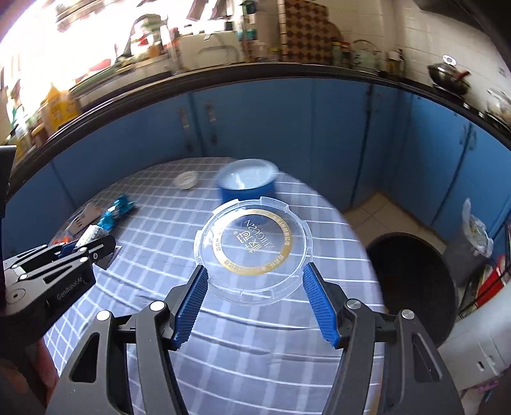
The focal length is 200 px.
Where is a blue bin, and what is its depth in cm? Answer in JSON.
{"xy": [246, 180], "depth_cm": 21.9}
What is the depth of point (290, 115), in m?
0.517
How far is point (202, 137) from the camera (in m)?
0.436
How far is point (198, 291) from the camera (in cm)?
9.6
